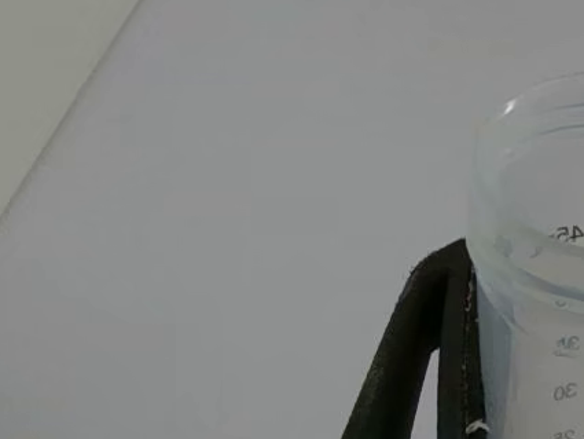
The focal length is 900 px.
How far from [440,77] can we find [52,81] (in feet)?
0.459

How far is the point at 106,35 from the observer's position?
369mm

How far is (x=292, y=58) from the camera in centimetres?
36.7

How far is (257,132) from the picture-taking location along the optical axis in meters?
0.361

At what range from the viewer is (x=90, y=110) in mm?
372

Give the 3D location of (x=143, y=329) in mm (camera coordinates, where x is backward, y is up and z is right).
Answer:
(-346, -40, -51)

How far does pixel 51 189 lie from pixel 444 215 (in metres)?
0.145

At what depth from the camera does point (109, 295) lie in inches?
13.83

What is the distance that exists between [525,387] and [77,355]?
0.791 feet

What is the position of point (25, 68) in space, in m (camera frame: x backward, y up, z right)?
(-0.336, 0.049, -0.085)

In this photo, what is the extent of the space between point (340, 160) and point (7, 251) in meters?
0.124

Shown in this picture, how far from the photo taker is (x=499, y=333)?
135 millimetres

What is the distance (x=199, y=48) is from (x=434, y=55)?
0.091 meters

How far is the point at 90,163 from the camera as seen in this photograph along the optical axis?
0.366 m

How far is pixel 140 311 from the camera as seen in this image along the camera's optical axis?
1.142 ft

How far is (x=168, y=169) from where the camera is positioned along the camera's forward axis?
361mm

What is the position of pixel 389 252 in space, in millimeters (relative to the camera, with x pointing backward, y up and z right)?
(-341, -12, 37)

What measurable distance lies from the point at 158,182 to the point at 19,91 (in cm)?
5.4
